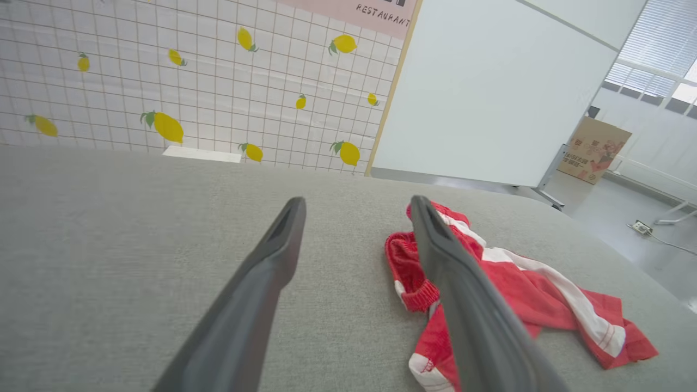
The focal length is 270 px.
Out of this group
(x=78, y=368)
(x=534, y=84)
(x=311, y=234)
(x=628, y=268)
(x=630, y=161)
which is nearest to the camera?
(x=78, y=368)

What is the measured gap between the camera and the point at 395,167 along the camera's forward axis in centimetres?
122.5

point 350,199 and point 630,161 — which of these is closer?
point 350,199

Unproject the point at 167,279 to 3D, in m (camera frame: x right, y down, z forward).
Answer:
(-0.144, 0.076, 0.210)

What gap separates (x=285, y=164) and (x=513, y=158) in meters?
1.159

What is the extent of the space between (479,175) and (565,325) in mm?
1217

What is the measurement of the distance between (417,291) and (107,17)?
93.1 cm

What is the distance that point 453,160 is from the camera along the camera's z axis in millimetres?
1284

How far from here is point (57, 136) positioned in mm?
746

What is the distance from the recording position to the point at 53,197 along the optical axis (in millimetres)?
257

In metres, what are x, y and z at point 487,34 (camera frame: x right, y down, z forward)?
(0.539, -0.580, 1.002)

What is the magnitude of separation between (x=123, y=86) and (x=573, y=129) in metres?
1.912

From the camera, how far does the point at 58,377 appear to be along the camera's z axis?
0.464 feet

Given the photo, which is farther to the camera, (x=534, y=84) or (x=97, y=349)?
(x=534, y=84)

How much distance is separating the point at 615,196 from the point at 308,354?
2828 mm

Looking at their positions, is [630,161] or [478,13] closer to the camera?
[478,13]

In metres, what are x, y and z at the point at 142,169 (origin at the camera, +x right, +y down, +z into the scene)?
(-0.262, -0.021, 0.337)

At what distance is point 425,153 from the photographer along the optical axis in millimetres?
1223

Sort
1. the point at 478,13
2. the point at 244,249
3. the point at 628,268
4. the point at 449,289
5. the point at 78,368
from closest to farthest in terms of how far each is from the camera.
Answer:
the point at 449,289
the point at 78,368
the point at 244,249
the point at 628,268
the point at 478,13

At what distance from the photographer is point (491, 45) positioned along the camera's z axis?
3.366 ft

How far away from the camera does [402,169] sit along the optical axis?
124.3 centimetres

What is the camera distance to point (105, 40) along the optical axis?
0.658 m

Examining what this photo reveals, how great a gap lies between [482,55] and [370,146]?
0.589 meters
